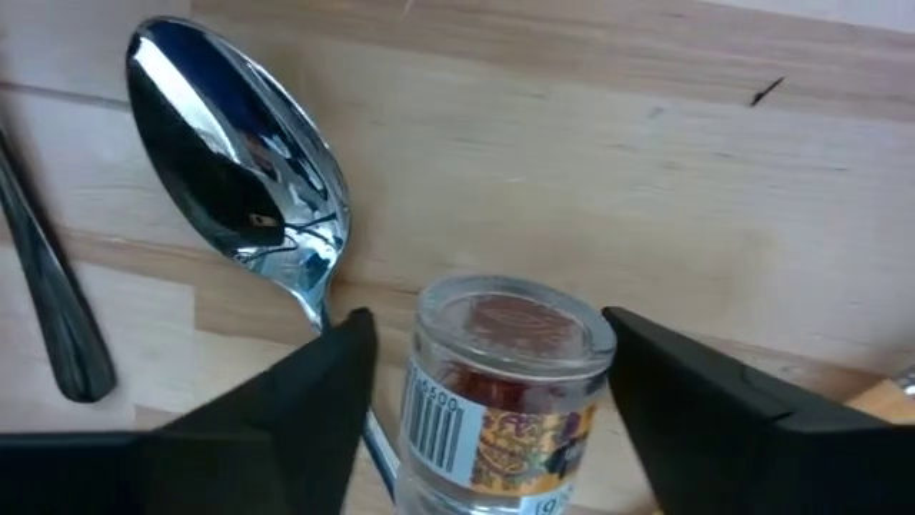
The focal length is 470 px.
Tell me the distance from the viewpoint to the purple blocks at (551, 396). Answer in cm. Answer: Not in the image
